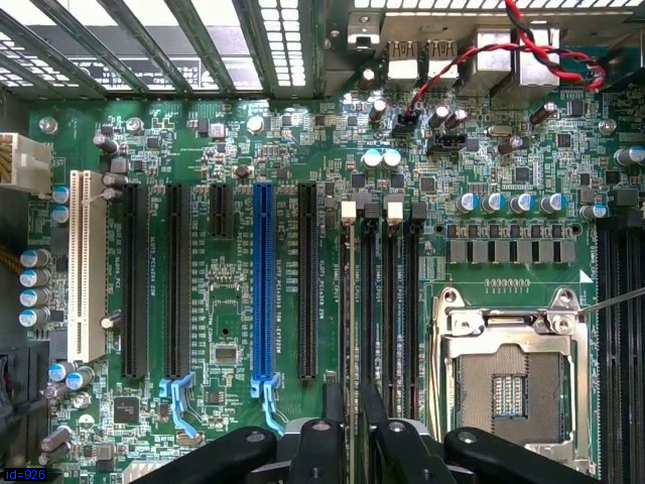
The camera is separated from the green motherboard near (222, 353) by 19 centimetres.
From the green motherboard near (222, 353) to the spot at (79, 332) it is 6 centimetres.
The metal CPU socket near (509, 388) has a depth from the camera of 19 centimetres.
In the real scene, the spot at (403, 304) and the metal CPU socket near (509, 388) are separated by 6 centimetres, point to point.
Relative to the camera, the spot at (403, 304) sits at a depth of 19 centimetres.
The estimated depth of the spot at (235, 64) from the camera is 20 centimetres.
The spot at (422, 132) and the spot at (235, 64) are 10 centimetres apart.
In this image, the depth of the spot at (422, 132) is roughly 19 centimetres.
